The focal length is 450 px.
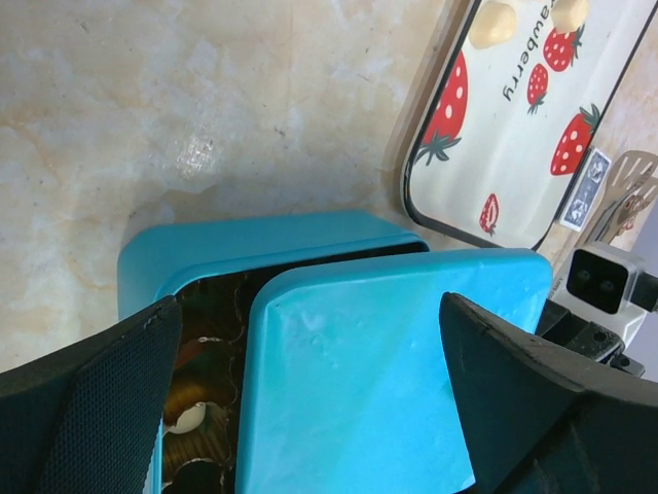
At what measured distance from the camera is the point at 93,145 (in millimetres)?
200

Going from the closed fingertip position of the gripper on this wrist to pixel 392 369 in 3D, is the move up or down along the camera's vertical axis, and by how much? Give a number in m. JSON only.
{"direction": "down", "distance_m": 0.045}

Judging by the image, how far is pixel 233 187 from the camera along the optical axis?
25.4 cm

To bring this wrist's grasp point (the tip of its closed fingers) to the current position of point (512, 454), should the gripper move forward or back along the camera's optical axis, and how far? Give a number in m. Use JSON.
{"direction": "back", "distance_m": 0.052}

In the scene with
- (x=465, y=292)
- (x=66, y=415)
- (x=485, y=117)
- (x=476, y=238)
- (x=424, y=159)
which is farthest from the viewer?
(x=476, y=238)

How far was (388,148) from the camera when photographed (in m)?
0.320

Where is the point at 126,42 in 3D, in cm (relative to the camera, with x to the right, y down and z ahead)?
(-9.0, -9.1, 19.3)

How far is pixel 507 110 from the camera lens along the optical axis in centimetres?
38.8

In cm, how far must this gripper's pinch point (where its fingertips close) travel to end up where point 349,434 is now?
12.4

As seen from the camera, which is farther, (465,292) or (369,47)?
(369,47)

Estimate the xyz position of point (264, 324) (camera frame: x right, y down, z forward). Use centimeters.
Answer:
(-2.7, 3.3, 18.8)

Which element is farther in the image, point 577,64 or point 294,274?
point 577,64

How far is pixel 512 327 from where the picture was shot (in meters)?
0.113

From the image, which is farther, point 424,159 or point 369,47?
point 424,159

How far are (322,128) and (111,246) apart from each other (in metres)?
0.141

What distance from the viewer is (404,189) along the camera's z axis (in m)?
0.321

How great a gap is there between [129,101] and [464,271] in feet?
0.601

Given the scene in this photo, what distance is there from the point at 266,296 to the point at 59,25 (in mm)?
140

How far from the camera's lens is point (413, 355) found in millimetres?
237

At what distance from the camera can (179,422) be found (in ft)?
0.820

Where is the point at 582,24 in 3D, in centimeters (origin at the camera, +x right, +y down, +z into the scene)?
(23.2, -20.4, 41.3)

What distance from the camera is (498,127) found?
0.388 m

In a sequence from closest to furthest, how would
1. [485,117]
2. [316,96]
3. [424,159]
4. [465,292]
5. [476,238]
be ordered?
[465,292] → [316,96] → [424,159] → [485,117] → [476,238]

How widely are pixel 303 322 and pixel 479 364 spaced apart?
93mm

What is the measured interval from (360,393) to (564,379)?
162mm

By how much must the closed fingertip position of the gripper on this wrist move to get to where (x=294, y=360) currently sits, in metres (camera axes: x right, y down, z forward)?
(-0.009, 0.032, 0.051)

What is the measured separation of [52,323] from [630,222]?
2.398 feet
